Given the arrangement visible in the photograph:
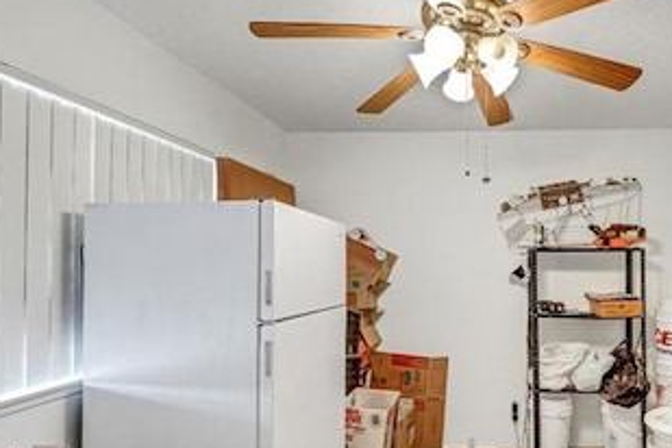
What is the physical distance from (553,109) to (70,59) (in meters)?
2.43

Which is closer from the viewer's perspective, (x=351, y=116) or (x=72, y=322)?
(x=72, y=322)

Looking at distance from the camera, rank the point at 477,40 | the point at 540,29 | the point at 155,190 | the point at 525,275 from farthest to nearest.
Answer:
1. the point at 525,275
2. the point at 155,190
3. the point at 540,29
4. the point at 477,40

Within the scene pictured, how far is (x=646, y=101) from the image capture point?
264 cm

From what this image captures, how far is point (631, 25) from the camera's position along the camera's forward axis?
1.84m

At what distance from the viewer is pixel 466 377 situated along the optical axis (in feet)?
11.2

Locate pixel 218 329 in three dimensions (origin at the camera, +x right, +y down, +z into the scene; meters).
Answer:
(-0.37, 0.38, 1.89)

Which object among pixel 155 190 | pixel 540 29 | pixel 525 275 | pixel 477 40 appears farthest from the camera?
pixel 525 275

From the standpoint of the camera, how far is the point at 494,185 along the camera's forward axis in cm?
345

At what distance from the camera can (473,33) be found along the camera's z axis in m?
1.47

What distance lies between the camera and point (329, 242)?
2.34m

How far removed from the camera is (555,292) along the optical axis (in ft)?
10.5

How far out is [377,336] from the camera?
3.46 m

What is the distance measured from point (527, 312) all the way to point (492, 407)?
0.75m

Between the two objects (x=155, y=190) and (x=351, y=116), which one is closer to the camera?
(x=155, y=190)

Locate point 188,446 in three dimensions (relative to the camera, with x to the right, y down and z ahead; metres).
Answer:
(-0.48, 0.80, 1.89)

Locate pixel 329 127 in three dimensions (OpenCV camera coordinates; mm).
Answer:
(28, -682, 3730)

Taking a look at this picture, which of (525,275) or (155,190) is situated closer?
(155,190)

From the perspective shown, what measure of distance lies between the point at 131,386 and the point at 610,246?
2661mm

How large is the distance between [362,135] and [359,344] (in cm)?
154

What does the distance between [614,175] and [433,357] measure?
1.90 metres

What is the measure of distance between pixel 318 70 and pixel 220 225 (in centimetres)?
117

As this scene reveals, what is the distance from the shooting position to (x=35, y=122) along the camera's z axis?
2079mm
